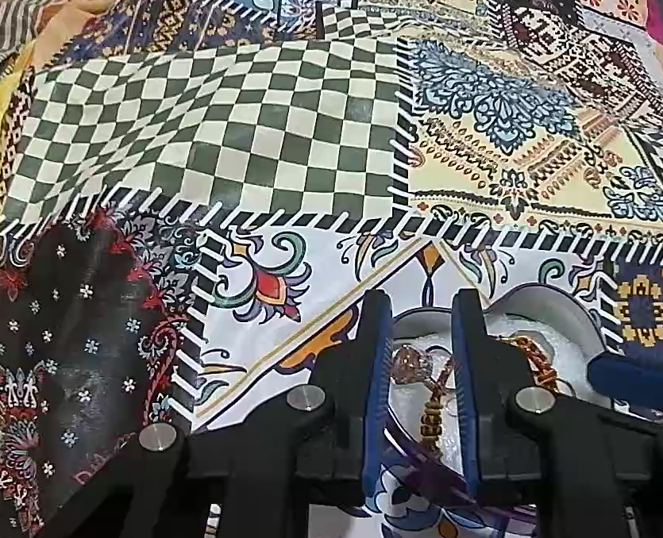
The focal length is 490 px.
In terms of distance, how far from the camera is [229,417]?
179 mm

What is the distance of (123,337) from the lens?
20.0 cm

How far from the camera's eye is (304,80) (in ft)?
0.836

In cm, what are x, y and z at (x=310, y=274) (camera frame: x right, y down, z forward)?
(-0.9, 0.2, 21.0)

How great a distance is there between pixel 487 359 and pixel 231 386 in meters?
0.121

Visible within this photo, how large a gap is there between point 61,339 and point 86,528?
161mm

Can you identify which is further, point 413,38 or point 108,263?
point 413,38

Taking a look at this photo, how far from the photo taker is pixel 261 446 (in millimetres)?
76

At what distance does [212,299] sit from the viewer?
201 mm

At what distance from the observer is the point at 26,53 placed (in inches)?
16.11

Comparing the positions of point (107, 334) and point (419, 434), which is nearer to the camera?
point (419, 434)

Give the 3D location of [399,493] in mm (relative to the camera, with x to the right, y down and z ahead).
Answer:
(22, 86, 171)

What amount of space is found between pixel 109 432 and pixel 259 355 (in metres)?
0.075

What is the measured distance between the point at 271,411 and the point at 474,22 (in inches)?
21.25

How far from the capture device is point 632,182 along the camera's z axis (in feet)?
0.829

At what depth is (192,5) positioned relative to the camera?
397 millimetres

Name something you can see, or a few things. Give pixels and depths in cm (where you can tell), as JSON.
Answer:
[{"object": "clear bead", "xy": [414, 362]}, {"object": "braided tassel", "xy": [435, 403], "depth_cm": 16.5}]

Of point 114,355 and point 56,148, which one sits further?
point 56,148
